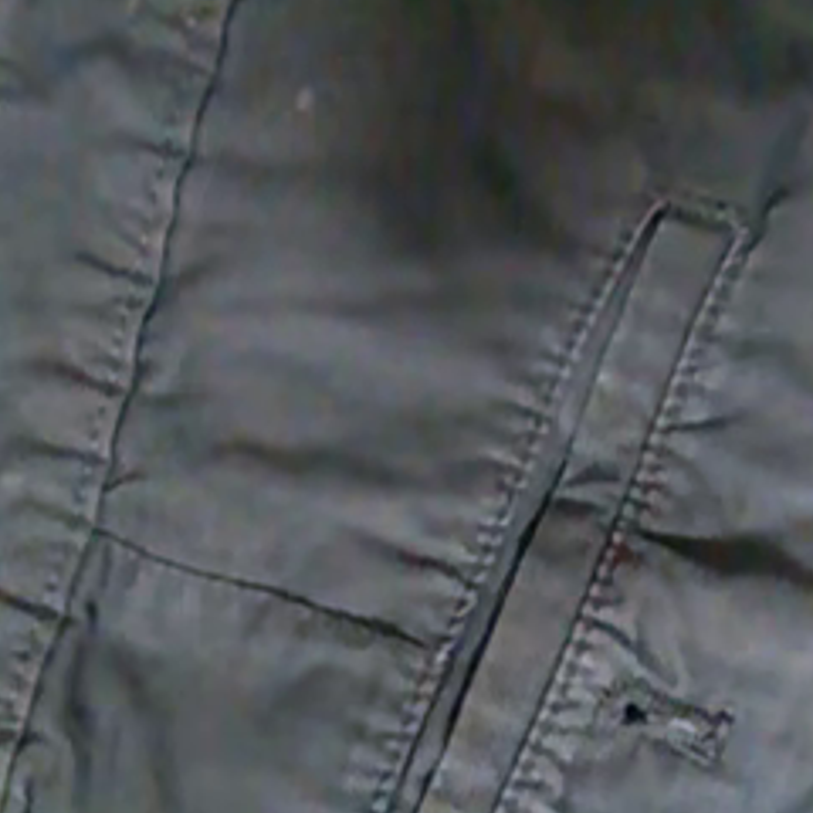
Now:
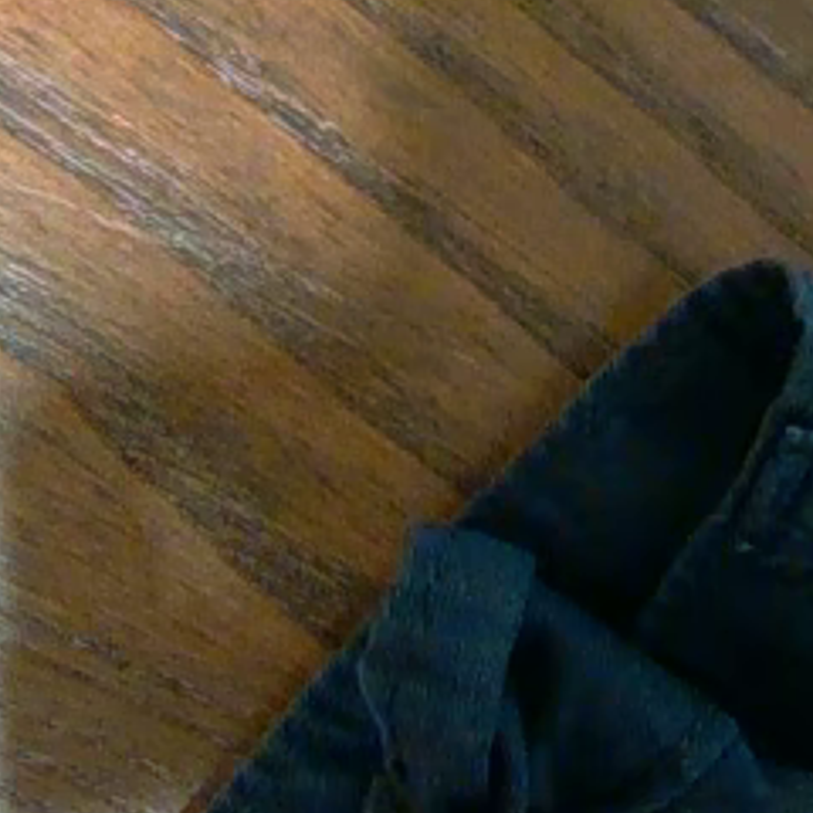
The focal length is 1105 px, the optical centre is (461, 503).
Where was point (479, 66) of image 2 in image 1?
out of view
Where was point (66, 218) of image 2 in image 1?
out of view
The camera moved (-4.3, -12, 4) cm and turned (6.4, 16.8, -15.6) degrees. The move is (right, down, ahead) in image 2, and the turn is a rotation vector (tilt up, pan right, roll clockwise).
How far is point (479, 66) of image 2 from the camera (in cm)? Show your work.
Match in image 1: out of view, so can't triangulate
Depth by eye ≈ 8.9 cm
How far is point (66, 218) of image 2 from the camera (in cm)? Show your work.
Match in image 1: out of view, so can't triangulate
Depth by eye ≈ 8.5 cm
